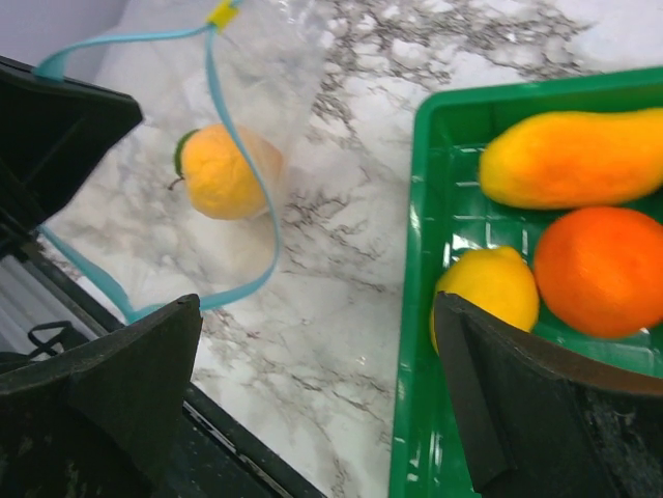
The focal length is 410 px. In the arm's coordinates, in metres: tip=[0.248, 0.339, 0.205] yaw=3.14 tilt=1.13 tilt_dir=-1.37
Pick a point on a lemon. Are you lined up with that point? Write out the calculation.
Lemon: pixel (493, 279)
Going straight down, the gripper lands at: (406, 320)
Gap right in the image ≈ 0.055 m
Gap up in the image ≈ 0.022 m
Image right, in the arm's axes = (cos(yaw), sin(yaw)) = (cos(3.14), sin(3.14)) = (-1.000, 0.002)
Image up, in the arm's axes = (-sin(yaw), cos(yaw)) = (-0.002, -1.000)
Move = gap right * image right + gap up * image up = 0.055 * (-1.000, 0.002) + 0.022 * (-0.002, -1.000) = (-0.055, -0.022) m
New position = tip + move = (0.248, 0.339) + (-0.055, -0.022) = (0.193, 0.317) m
Length of the move = sqrt((-0.055)^2 + (-0.022)^2) = 0.059 m
Lined up (within 0.02 m)? 0.059 >= 0.02, so no
